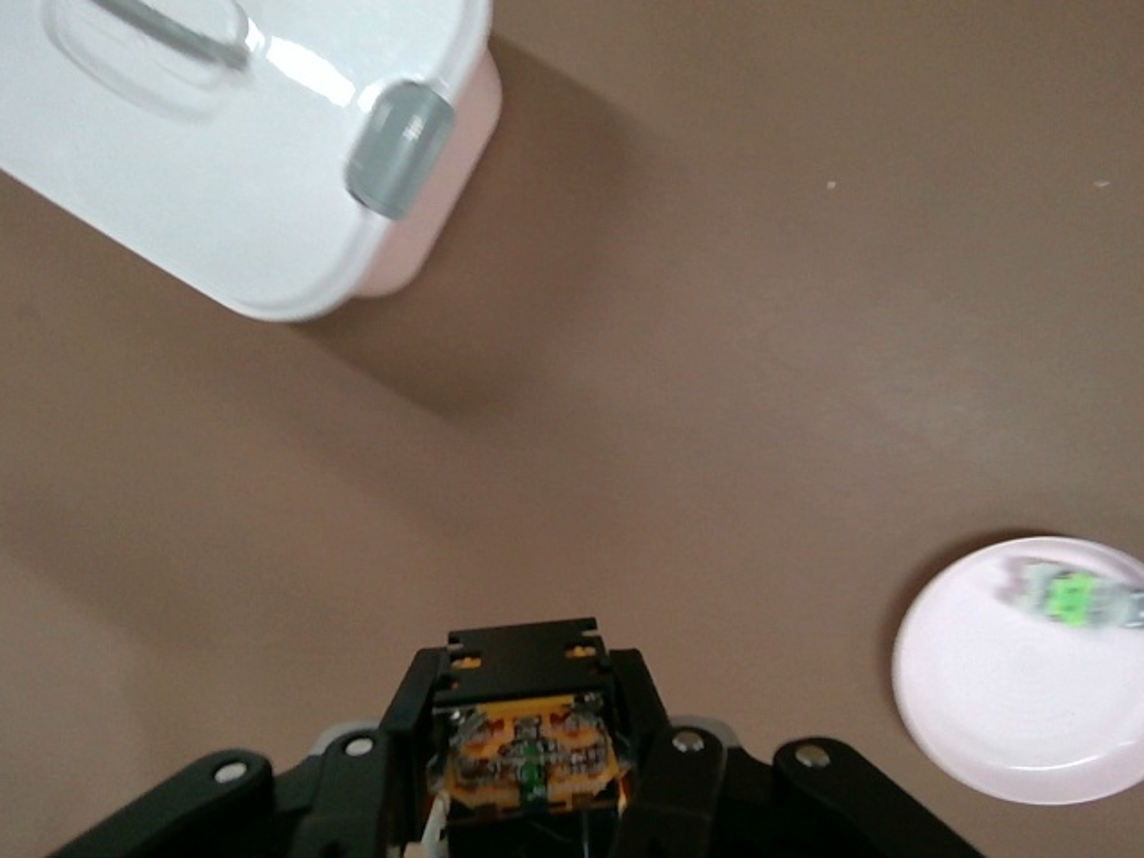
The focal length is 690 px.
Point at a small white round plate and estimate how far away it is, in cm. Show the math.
Pixel: (1023, 701)
Edges: (1018, 540), (1018, 801)
Span in pixels = 801 - 540 = 261 px
Actual span ≈ 18.0 cm
Depth = focal length × actual span / span in pixels = 690 × 18.0 / 261 = 47.6 cm
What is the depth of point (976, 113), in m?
0.448
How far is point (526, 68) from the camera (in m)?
0.489
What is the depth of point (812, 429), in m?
0.482
